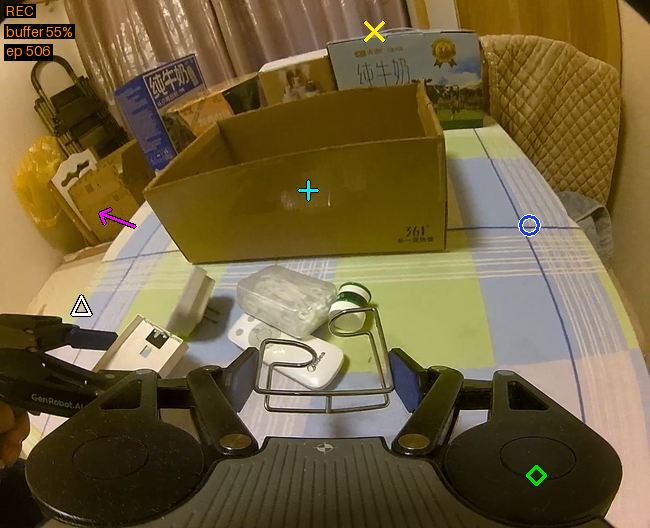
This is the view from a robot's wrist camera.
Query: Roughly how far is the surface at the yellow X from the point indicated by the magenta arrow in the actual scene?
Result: about 1537 millimeters
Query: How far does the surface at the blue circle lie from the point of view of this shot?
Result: about 300 millimeters
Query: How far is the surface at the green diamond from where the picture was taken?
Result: about 39 millimeters
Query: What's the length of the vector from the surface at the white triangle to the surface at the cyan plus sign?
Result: about 463 millimeters
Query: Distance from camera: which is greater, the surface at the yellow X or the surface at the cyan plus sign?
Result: the surface at the yellow X
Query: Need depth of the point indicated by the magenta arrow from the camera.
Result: about 1105 millimeters
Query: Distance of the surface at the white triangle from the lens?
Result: about 414 millimeters
